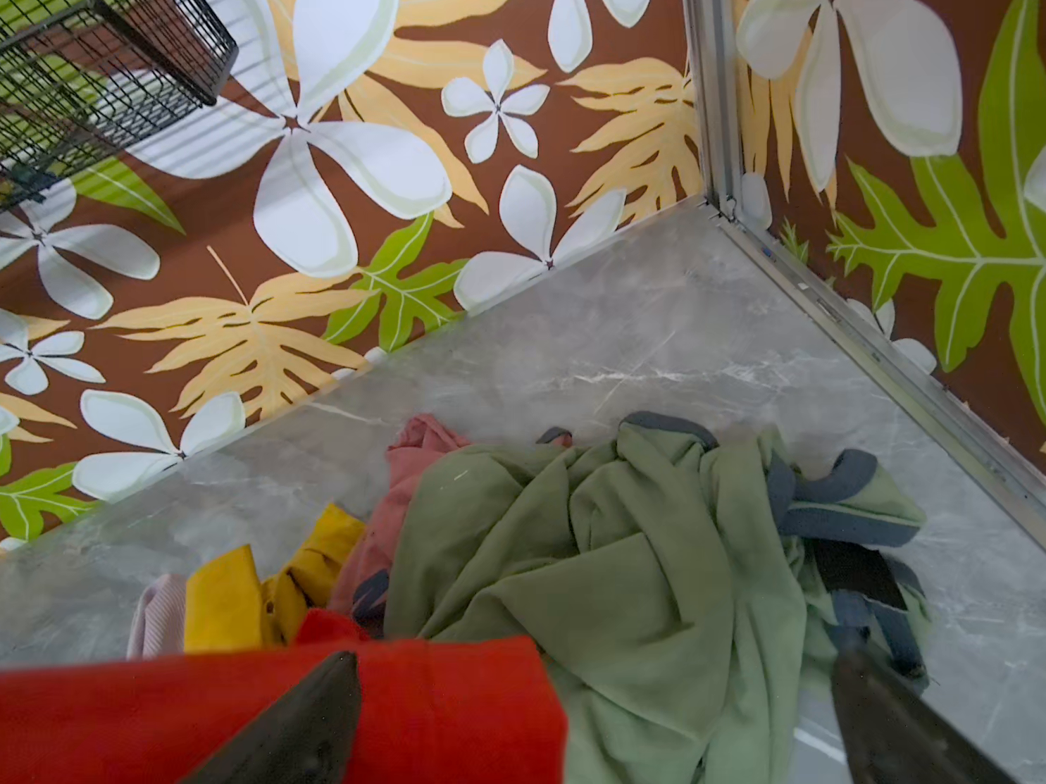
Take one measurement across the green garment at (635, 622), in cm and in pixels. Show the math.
Real size: about 23.2 cm
Edges: (384, 627), (834, 619)
Size in pixels = sqrt((834 - 384)^2 + (627 - 619)^2) = 450 px
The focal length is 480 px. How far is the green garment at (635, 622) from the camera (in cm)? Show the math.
Depth = focal length * real size / size in pixels = 480 * 23.2 / 450 = 24.7 cm
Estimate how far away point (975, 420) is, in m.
0.36
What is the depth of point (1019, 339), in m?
0.30
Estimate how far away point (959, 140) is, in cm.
27.8
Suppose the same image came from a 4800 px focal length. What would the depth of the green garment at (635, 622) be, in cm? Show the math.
Depth = focal length * real size / size in pixels = 4800 * 23.2 / 450 = 247.5 cm
